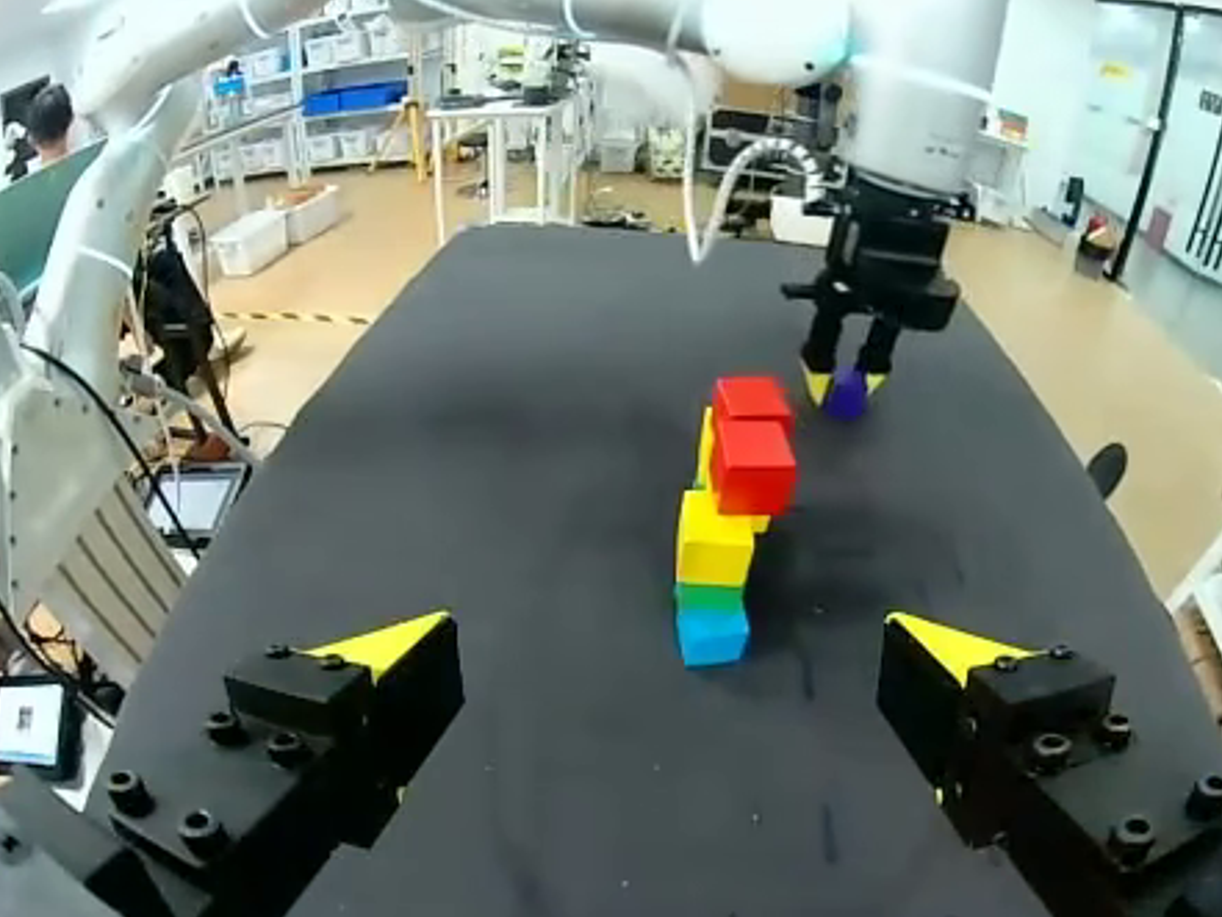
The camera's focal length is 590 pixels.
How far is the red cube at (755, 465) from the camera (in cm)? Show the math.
Actual size ≈ 3.9 cm
Edges: (755, 422), (755, 513)
Size in the image = 513 − 422 = 91 px
Distance from the camera = focal length × actual size / size in the image = 590 × 3.9 / 91 = 25.3 cm
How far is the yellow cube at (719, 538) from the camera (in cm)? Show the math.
Actual size ≈ 3.0 cm
Edges: (680, 536), (752, 541)
Size in the image = √((752 − 680)² + (541 − 536)²) = 72 px
Distance from the camera = focal length × actual size / size in the image = 590 × 3.0 / 72 = 24.6 cm
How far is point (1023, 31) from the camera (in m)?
3.336
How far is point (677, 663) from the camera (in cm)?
28.4
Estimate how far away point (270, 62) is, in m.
3.041
